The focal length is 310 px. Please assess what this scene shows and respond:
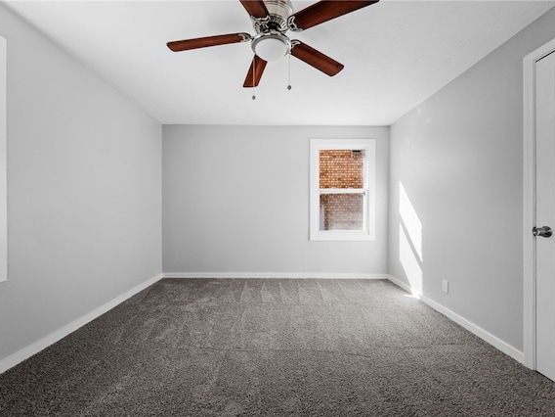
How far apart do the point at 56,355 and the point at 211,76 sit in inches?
105

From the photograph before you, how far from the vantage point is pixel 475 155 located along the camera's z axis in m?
2.75

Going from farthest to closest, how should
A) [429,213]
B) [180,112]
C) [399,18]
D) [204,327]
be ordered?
[180,112] → [429,213] → [204,327] → [399,18]

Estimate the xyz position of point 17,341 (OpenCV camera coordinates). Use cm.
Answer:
(-179, 91, 213)

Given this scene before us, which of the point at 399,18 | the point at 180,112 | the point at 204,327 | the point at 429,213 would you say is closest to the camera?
the point at 399,18

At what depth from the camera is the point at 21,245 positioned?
219cm

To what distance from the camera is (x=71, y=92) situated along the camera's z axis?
270 cm

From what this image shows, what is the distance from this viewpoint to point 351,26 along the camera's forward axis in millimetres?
2218

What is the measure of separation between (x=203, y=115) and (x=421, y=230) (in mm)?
3226

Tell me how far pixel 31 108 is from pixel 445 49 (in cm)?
322

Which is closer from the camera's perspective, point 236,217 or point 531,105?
point 531,105

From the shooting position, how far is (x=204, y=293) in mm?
3936

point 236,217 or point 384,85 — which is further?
point 236,217

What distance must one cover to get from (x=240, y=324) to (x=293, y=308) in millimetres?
689

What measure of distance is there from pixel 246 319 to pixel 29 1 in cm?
292

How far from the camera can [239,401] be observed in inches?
67.8

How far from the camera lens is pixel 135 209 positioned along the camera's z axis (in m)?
3.92

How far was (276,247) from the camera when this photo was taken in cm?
483

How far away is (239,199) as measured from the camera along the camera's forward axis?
4.82 m

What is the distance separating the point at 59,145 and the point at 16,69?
602mm

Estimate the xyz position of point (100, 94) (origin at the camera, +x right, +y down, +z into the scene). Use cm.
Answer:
(-179, -115, 313)

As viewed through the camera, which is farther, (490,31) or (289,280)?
(289,280)

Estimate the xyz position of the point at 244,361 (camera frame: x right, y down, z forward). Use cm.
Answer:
(-23, 107, 218)
